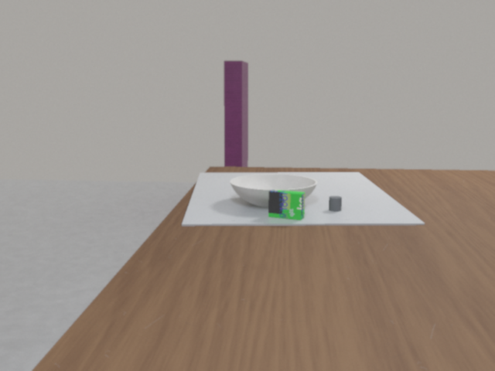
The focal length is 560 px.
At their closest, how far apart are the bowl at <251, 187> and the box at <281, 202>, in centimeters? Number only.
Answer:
0.8
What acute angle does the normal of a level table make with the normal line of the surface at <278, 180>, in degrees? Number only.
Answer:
60
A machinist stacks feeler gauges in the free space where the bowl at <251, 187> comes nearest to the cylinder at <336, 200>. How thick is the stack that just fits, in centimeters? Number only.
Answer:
2.8
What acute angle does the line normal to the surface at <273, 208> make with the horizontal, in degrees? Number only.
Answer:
0
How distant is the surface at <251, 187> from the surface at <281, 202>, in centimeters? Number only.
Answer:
15.0
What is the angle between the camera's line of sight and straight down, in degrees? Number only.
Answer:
79
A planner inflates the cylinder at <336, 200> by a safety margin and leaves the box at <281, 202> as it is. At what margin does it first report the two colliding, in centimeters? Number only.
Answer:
6.3
